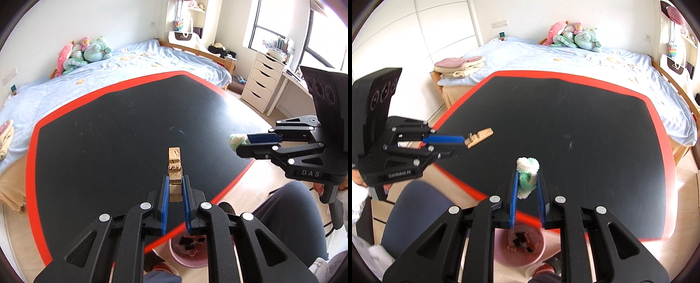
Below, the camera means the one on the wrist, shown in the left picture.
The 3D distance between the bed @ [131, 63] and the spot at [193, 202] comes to 107.0 cm.
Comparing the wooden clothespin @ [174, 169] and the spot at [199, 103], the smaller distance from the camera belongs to the wooden clothespin @ [174, 169].
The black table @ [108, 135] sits 28.6 cm from the camera.
